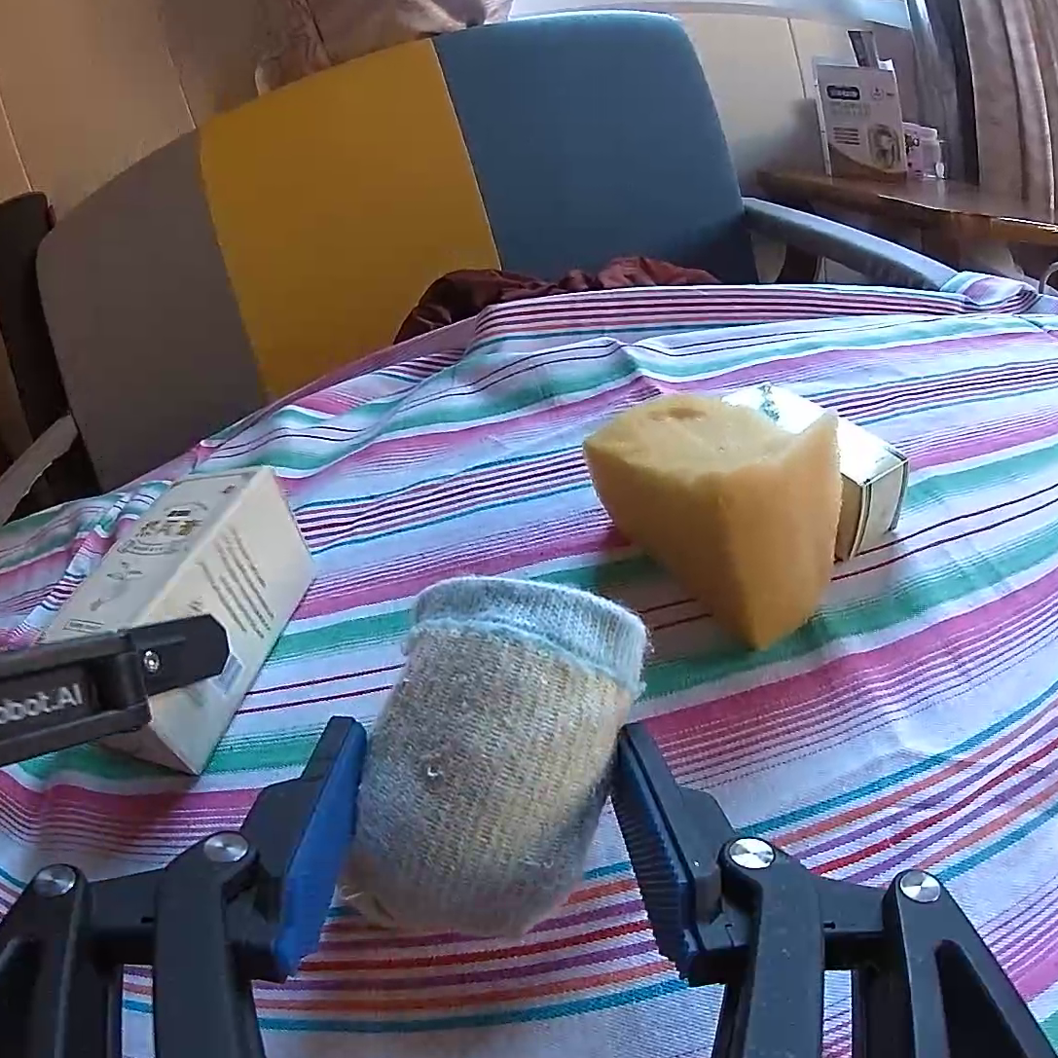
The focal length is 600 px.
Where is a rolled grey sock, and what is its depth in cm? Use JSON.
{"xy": [501, 754], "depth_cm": 9.8}
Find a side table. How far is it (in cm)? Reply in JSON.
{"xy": [930, 209], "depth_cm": 49.5}
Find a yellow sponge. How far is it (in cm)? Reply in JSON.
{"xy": [725, 511], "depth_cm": 13.5}
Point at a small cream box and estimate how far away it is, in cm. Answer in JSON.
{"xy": [871, 482], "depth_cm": 15.2}
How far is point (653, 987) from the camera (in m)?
0.096
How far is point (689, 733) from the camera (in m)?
0.142
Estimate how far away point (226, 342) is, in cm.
77.1
